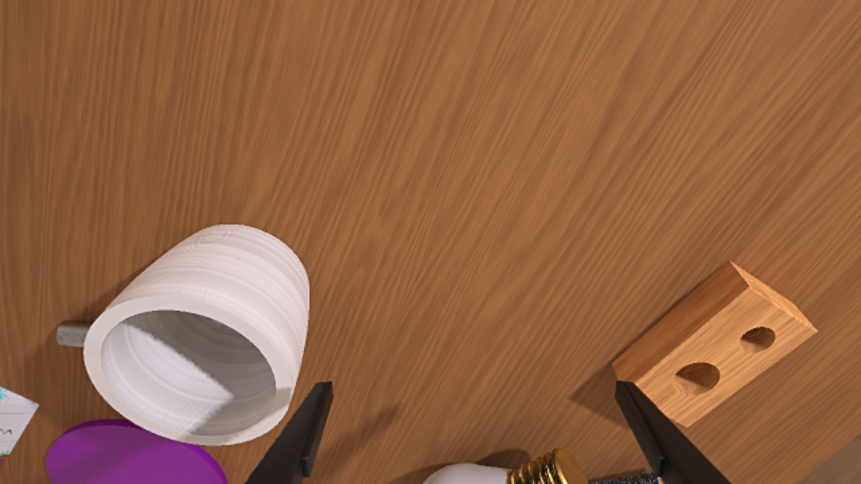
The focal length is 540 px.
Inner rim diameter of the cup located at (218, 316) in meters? 0.053
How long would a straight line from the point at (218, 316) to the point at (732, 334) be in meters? 0.175
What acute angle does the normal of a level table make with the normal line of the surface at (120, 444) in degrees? 0
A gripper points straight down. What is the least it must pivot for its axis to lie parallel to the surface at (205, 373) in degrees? 6
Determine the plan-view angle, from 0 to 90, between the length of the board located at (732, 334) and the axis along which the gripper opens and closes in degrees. 57
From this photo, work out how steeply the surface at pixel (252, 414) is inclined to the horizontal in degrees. 89
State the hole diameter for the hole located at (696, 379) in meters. 0.018
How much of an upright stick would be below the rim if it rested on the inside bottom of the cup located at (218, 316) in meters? 0.047
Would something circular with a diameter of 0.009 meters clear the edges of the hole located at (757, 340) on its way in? yes
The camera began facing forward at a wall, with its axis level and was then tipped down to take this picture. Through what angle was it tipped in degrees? 59
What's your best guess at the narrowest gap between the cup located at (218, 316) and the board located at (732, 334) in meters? 0.124
